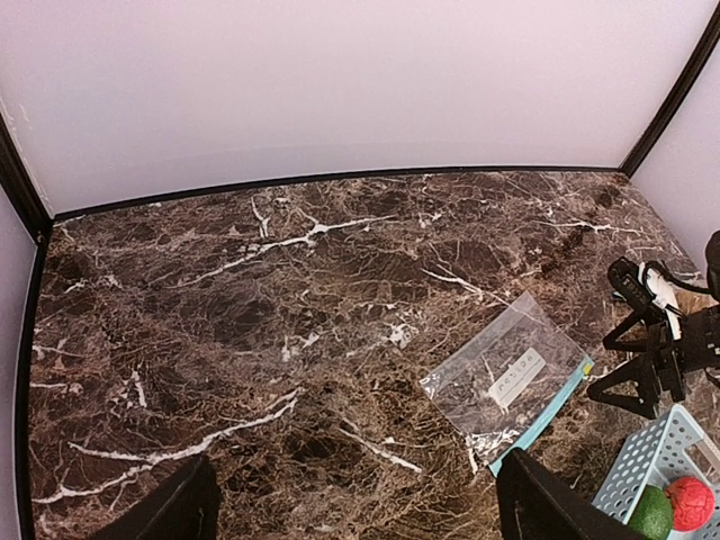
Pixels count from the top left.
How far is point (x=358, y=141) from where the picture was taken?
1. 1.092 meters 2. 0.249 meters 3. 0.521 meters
3. 0.521 meters
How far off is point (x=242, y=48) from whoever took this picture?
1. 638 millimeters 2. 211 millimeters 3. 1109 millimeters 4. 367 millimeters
4. 367 millimeters
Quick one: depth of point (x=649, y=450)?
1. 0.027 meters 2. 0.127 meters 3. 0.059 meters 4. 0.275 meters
4. 0.275 meters
